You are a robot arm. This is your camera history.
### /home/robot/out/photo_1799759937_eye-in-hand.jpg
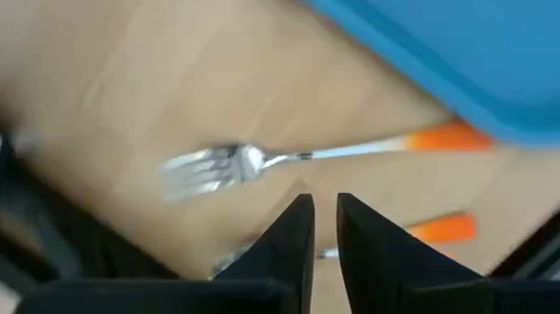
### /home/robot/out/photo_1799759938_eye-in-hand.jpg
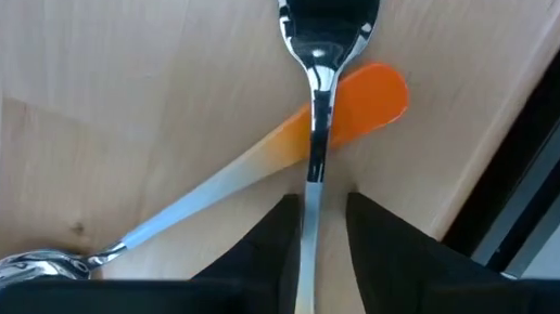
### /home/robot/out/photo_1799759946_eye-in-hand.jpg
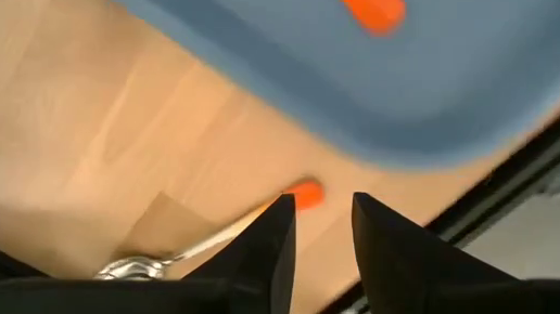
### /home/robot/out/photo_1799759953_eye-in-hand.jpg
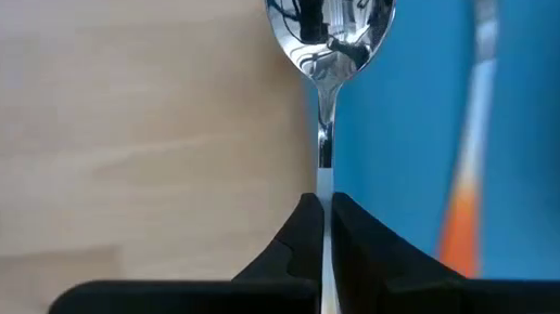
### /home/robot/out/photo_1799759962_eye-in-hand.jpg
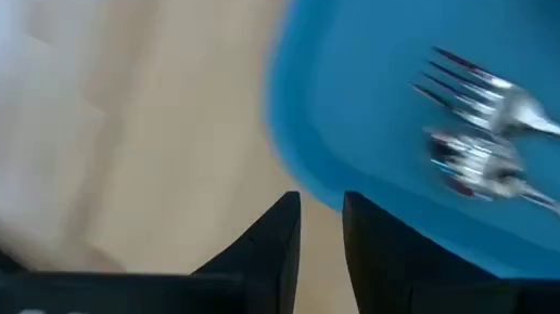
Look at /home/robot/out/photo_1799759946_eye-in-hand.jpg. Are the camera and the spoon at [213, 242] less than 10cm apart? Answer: no
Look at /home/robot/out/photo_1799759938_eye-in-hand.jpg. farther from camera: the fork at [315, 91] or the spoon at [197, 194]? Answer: the spoon
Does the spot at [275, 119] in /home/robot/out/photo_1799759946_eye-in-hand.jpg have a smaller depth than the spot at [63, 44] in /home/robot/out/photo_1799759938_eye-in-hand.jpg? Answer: no
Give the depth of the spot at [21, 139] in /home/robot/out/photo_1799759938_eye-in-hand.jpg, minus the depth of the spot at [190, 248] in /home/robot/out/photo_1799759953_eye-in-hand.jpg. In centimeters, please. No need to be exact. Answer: -6cm
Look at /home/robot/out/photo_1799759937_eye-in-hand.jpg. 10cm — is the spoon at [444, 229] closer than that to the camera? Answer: no
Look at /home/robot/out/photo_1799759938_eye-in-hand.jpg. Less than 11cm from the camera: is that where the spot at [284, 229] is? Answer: yes
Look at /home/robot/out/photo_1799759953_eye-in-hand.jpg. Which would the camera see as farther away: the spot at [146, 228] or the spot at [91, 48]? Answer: the spot at [146, 228]
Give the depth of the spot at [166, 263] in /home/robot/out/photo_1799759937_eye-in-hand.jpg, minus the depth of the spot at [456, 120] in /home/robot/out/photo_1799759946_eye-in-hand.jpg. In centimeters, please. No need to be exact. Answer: 6cm
